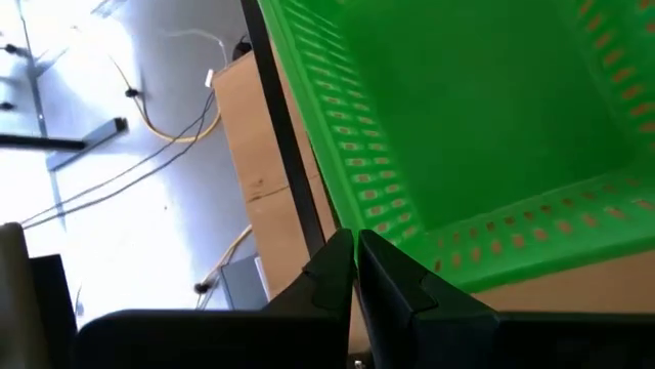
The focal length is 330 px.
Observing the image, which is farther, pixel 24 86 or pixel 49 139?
pixel 24 86

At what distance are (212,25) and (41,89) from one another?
146.1cm

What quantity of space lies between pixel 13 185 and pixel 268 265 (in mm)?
2753

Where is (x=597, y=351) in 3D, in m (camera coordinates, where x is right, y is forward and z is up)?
(0.030, 0.036, -0.018)

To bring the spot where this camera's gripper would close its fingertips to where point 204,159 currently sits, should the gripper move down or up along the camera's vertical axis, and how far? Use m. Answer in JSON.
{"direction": "up", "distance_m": 0.147}

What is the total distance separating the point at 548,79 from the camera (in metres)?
0.24

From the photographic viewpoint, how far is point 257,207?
39.5 cm

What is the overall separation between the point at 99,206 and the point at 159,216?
1.622 ft

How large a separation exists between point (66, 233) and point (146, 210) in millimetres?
759

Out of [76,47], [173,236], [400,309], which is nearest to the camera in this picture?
[400,309]

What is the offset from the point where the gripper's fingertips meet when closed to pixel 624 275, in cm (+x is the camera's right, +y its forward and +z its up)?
(21.3, 13.8, -4.7)

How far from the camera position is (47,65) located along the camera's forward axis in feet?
6.78

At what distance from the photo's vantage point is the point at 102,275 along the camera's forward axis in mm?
1828

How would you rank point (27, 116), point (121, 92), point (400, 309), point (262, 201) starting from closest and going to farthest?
point (400, 309)
point (262, 201)
point (121, 92)
point (27, 116)

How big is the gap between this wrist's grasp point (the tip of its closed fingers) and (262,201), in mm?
297

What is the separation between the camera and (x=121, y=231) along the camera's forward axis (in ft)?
5.76

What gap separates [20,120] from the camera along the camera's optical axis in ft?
7.21

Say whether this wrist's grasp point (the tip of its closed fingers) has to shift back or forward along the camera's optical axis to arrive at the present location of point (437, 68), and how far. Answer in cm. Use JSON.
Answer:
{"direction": "forward", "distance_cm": 16.0}

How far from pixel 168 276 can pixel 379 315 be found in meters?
1.77

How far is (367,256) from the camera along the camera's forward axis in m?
0.09

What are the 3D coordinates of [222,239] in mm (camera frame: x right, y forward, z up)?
(-473, 1458, -228)

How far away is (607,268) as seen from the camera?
0.25 m

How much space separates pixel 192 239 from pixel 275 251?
1.29 m

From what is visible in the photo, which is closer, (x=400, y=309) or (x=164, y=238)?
(x=400, y=309)

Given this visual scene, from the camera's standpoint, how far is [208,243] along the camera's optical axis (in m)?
1.49

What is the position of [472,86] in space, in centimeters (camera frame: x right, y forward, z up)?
(11.2, 26.0, 7.9)

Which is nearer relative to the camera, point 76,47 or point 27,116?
point 76,47
